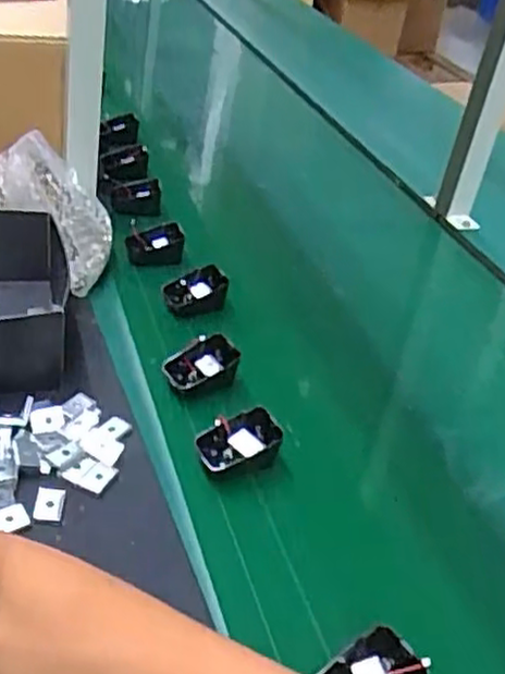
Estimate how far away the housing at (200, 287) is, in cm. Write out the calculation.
Endpoints: (161, 290), (228, 290)
True size: about 7.4 cm
Size in pixels = 228 - 161 = 67 px
Focal length: about 770 px
Distance = focal length * true size / size in pixels = 770 * 7.4 / 67 = 85.0 cm
